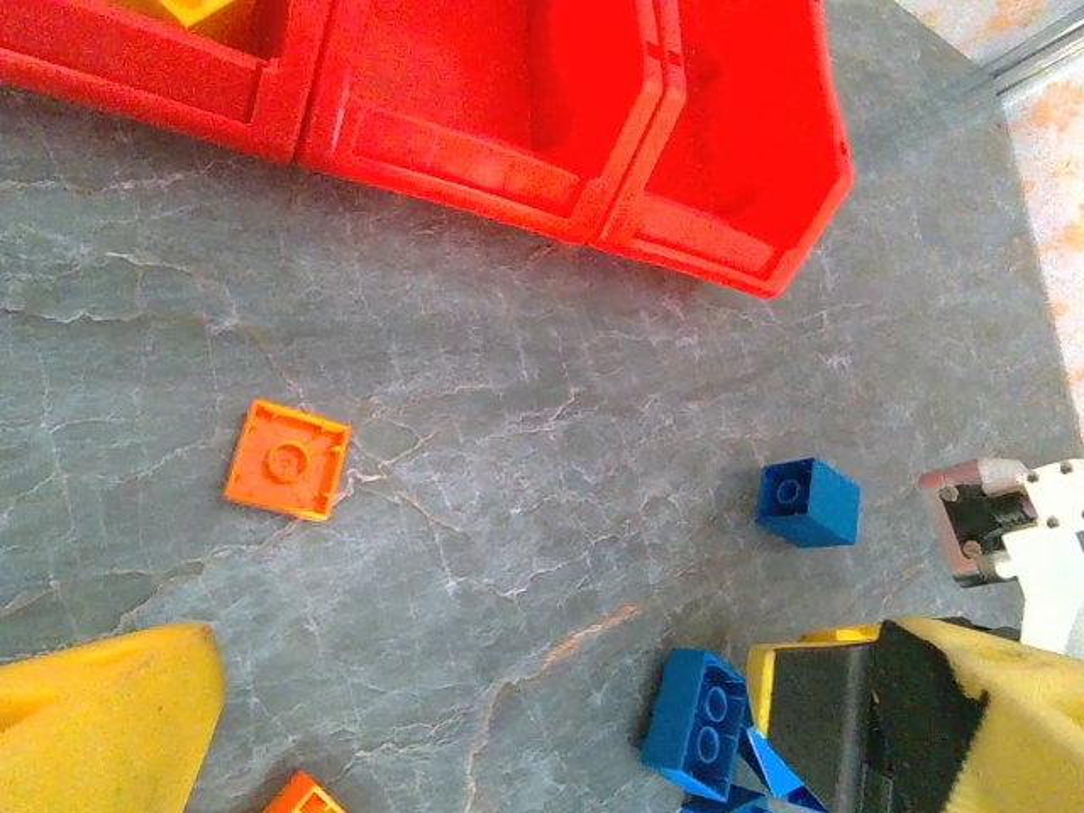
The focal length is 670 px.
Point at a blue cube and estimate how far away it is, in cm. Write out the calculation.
Location: (808, 502)
Endpoints: (757, 503), (859, 503)
Size in the image = 859 - 757 = 102 px
Actual size: about 5.0 cm
Distance = focal length * actual size / size in the image = 670 * 5.0 / 102 = 32.8 cm
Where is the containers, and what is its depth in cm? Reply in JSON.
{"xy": [510, 102], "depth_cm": 31.0}
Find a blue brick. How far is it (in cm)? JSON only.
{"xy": [703, 720], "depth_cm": 26.5}
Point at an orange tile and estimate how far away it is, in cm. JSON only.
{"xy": [290, 459], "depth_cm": 21.7}
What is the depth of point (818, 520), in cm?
31.7
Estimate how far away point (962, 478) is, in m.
0.226
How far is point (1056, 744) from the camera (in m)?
0.061
